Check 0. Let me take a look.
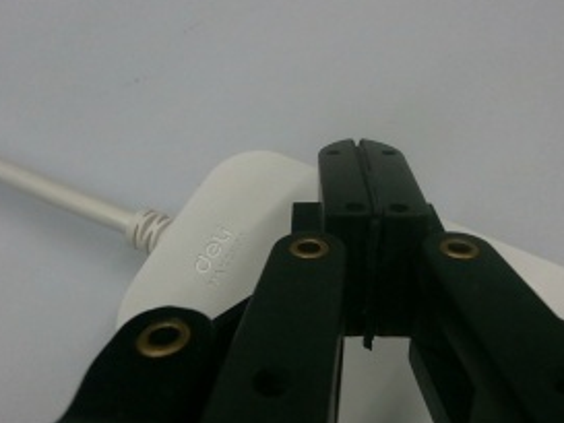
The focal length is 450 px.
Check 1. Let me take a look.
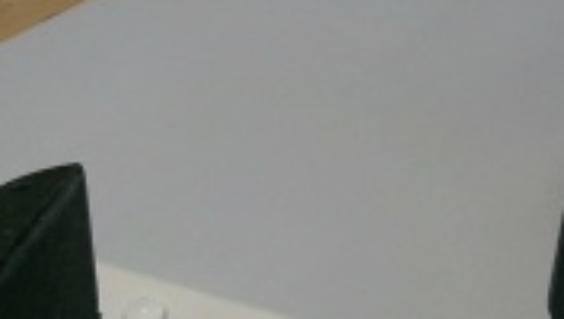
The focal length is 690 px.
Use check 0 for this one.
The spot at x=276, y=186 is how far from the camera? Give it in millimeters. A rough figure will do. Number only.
127

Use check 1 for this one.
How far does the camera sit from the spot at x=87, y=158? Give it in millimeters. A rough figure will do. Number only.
368

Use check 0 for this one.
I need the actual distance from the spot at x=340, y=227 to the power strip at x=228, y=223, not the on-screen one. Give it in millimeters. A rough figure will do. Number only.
48

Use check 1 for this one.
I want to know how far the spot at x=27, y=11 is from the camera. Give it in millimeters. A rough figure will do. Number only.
539

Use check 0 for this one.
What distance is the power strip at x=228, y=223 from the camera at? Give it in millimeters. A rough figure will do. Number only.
124

